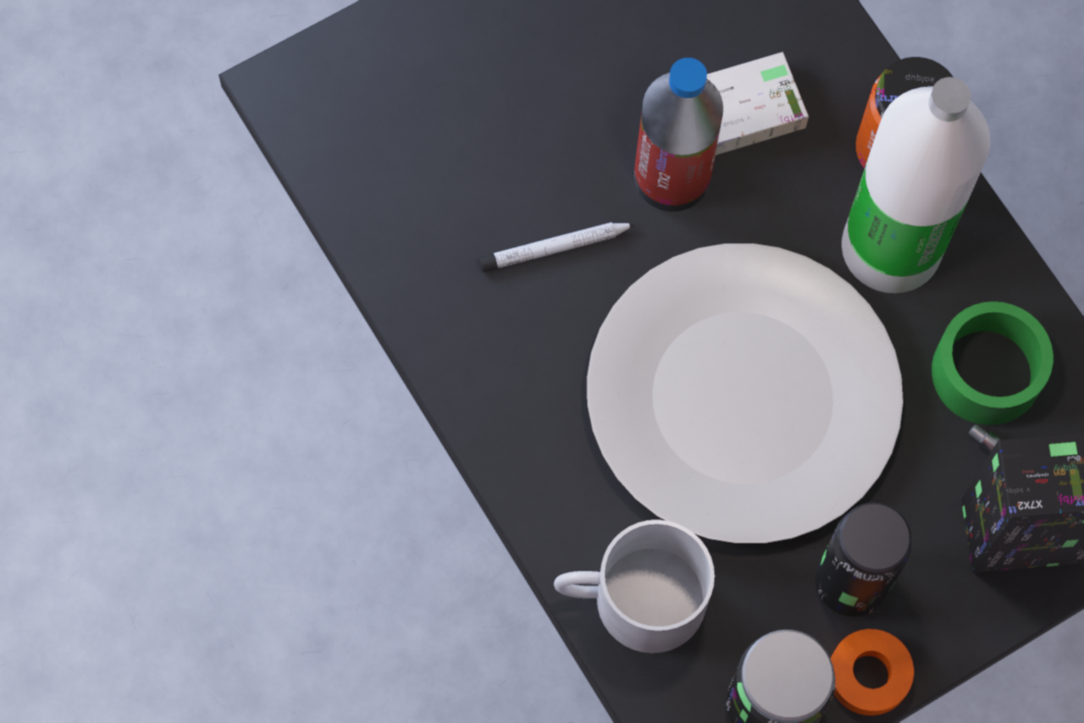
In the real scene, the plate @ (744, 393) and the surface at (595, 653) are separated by 0.26 m, point to point.
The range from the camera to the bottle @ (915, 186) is 2.00 m.
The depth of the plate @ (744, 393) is 2.18 m.
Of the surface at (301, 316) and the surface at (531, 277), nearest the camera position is the surface at (531, 277).
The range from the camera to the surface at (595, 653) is 2.11 m.
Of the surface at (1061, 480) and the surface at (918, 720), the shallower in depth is the surface at (1061, 480).
